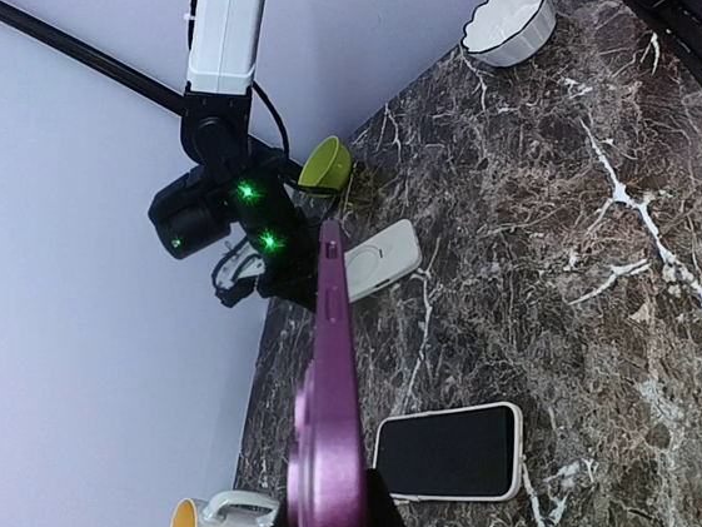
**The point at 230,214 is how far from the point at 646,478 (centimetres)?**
39.5 centimetres

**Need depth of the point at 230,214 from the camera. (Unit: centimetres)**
39.2 centimetres

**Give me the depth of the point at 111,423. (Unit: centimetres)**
53.7 centimetres

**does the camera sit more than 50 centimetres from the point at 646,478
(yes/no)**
no

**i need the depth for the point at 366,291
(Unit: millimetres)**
517 millimetres

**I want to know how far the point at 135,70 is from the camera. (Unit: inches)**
30.7 inches

